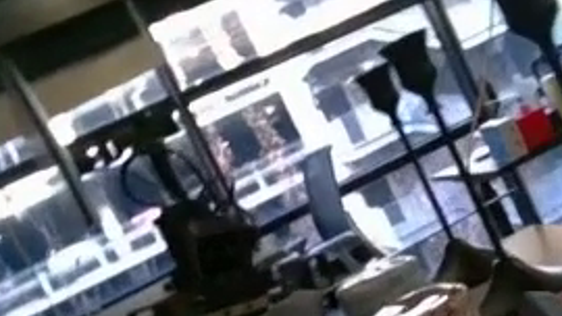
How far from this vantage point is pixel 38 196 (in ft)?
11.085

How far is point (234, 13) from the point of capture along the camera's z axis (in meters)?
3.576

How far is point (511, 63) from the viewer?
3.659 m

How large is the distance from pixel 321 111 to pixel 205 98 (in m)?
0.599

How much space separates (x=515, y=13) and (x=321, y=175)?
305.1 centimetres

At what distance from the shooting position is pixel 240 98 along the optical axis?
356.6 cm

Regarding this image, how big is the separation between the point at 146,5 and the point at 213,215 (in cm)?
304.8

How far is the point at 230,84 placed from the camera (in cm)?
355.9

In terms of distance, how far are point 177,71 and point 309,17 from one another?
730mm

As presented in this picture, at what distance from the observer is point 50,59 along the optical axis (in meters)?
3.435

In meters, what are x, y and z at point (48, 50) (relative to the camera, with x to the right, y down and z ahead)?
(-1.088, -0.505, 3.434)

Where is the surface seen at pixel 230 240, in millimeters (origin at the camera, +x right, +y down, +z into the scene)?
(-44, 76, 631)

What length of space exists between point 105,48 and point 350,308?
3.198 m

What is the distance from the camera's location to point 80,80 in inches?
135.76

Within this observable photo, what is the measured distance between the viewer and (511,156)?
8.204ft

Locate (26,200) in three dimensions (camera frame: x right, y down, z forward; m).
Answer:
(-1.189, 0.209, 3.374)

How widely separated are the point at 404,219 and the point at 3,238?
1993 mm

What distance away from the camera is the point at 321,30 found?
3.600 m
